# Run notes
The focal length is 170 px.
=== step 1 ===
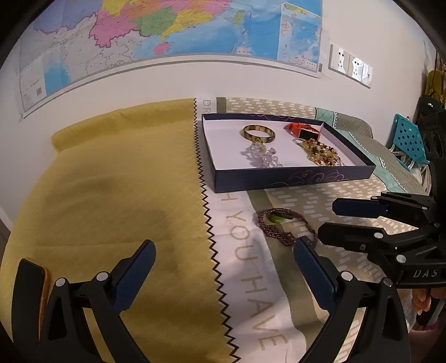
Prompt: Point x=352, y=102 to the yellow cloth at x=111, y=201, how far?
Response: 72.4 cm

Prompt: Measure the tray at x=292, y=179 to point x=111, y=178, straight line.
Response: 24.5 cm

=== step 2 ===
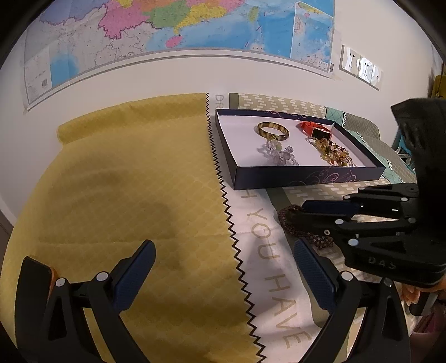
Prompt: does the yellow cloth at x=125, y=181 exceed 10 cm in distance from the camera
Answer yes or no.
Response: Yes

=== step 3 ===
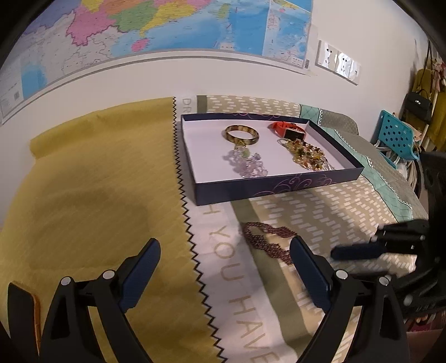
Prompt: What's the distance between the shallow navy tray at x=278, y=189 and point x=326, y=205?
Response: 7.5 cm

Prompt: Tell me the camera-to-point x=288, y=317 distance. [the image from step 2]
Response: 9.7 cm

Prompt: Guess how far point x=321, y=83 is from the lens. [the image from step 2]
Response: 35.5 cm

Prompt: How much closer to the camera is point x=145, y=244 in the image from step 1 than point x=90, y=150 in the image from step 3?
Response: 14.4 cm

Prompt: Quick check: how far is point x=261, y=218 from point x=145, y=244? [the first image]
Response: 11.5 cm

